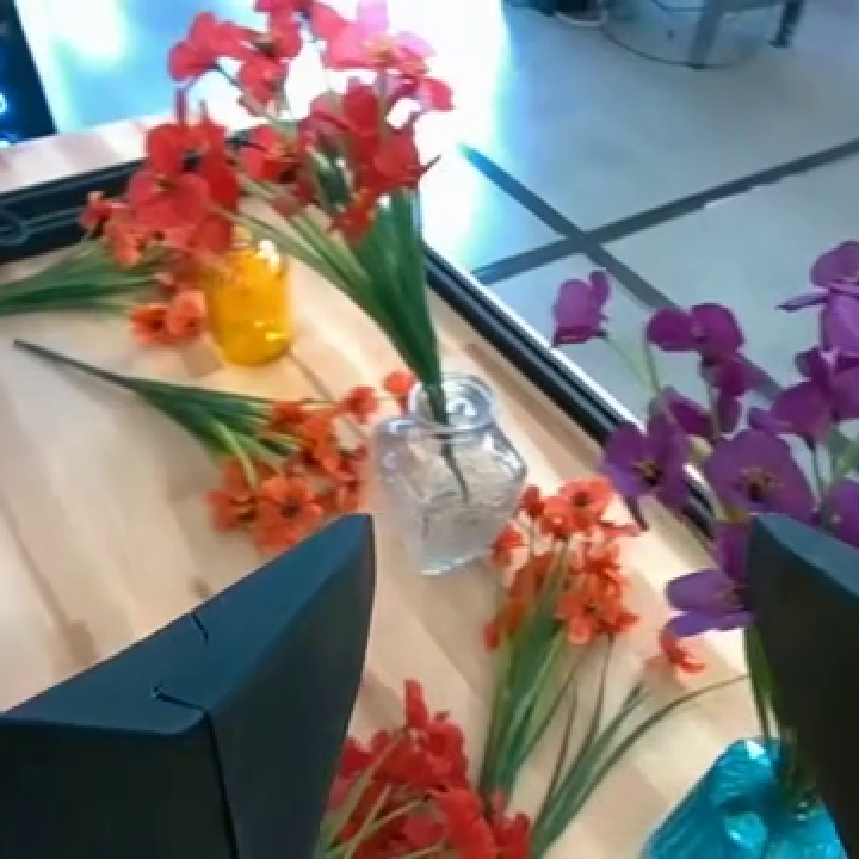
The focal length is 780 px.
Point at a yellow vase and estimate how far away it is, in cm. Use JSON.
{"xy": [242, 285], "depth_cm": 54.0}
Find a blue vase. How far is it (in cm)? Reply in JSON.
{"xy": [736, 822], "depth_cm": 28.8}
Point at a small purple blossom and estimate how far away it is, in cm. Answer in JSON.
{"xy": [583, 294], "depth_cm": 26.6}
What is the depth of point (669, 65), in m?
3.257
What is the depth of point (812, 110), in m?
3.079
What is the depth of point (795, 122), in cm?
299.5
